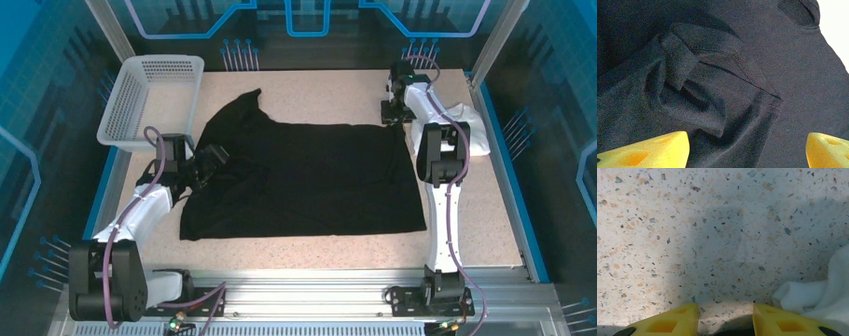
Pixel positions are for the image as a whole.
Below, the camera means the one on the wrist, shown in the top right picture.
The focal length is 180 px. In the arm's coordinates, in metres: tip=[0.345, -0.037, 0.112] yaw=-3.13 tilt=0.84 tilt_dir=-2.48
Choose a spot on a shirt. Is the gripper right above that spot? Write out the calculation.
Shirt: at (782, 57)
Where the gripper would land: (688, 116)
Error right in the image ~ 0.152 m
Error up in the image ~ 0.060 m
Image right, in the arm's axes = (cos(yaw), sin(yaw)) = (cos(-3.13), sin(-3.13)) = (-1.000, -0.012)
Image up, in the arm's axes = (-sin(yaw), cos(yaw)) = (0.012, -1.000)
Move = error right * image right + error up * image up = 0.152 * (-1.000, -0.012) + 0.060 * (0.012, -1.000) = (-0.151, -0.062) m
Goal = tip + move = (0.345, -0.037) + (-0.151, -0.062) = (0.194, -0.099) m
Length of the move = sqrt((-0.151)**2 + (-0.062)**2) = 0.163 m
Lined up (within 0.02 m)? 0.163 >= 0.02, so no
